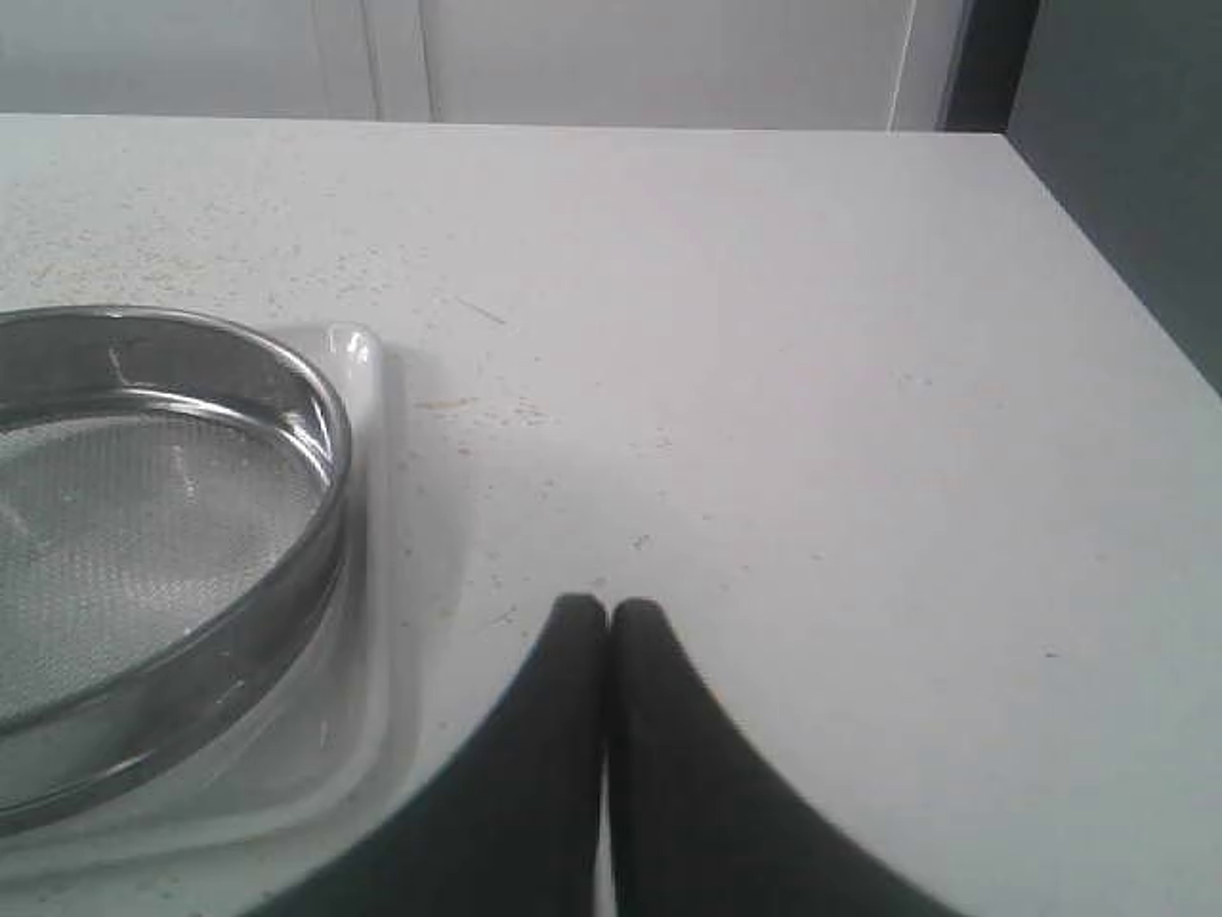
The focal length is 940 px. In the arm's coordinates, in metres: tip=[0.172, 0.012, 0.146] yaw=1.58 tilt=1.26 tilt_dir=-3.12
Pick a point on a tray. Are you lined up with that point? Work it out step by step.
Tray: pixel (373, 633)
Spot straight below the gripper: below the picture
Offset right in the picture ≈ -0.084 m
Offset up in the picture ≈ 0.133 m
Picture right, in the arm's axes = (cos(yaw), sin(yaw)) = (cos(1.58), sin(1.58)) = (-0.009, 1.000)
Picture up, in the arm's axes = (-sin(yaw), cos(yaw)) = (-1.000, -0.009)
Move = offset right · picture right + offset up · picture up = -0.084 · (-0.009, 1.000) + 0.133 · (-1.000, -0.009) = (-0.132, -0.085) m
Target = tip + move = (0.172, 0.012) + (-0.132, -0.085) = (0.040, -0.073) m
Length of the move = √((-0.132)² + (-0.085)²) = 0.157 m
Lined up (within 0.02 m)? 0.157 ≥ 0.02, so no
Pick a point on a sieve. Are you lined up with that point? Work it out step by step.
Sieve: pixel (134, 537)
Spot straight below the gripper: below the picture
Offset right in the picture ≈ -0.178 m
Offset up in the picture ≈ 0.175 m
Picture right, in the arm's axes = (cos(yaw), sin(yaw)) = (cos(1.58), sin(1.58)) = (-0.009, 1.000)
Picture up, in the arm's axes = (-sin(yaw), cos(yaw)) = (-1.000, -0.009)
Move = offset right · picture right + offset up · picture up = -0.178 · (-0.009, 1.000) + 0.175 · (-1.000, -0.009) = (-0.173, -0.180) m
Target = tip + move = (0.172, 0.012) + (-0.173, -0.180) = (-0.001, -0.168) m
Length of the move = √((-0.173)² + (-0.180)²) = 0.250 m
Lined up (within 0.02 m)? 0.250 ≥ 0.02, so no
